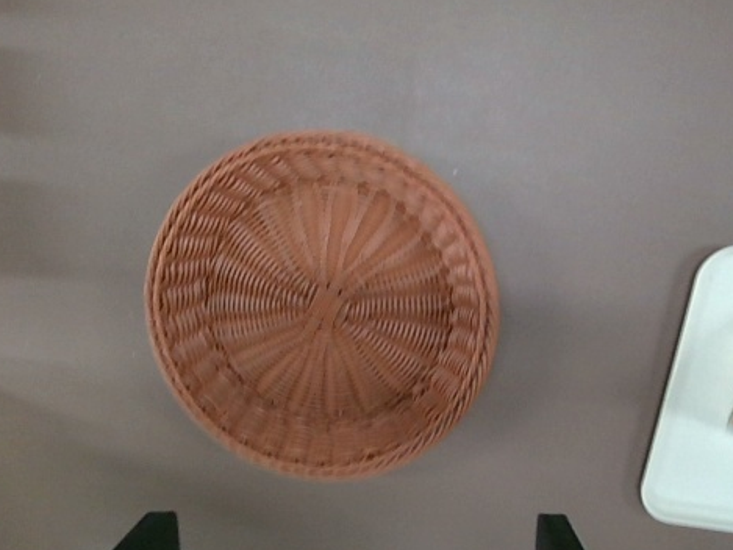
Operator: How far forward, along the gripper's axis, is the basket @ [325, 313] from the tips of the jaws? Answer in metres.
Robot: 0.386
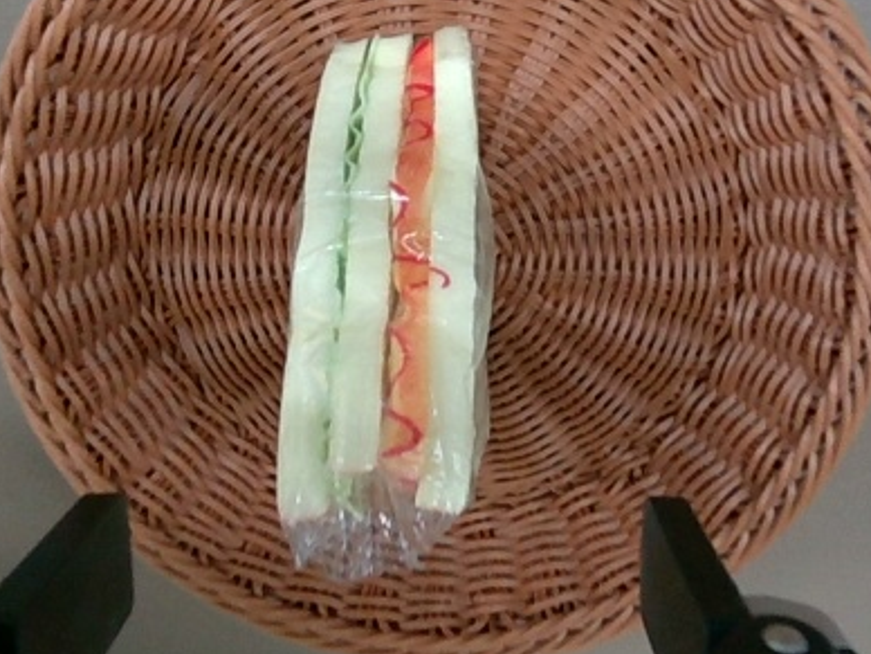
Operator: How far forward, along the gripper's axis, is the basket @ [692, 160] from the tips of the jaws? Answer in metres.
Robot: 0.151
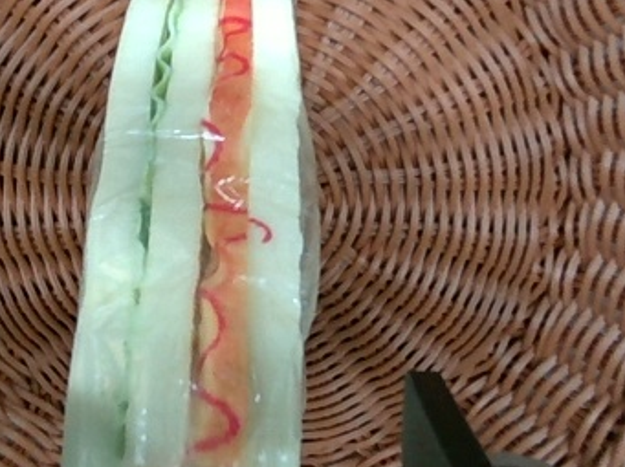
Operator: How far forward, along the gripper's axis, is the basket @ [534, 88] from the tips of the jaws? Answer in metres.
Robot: 0.085
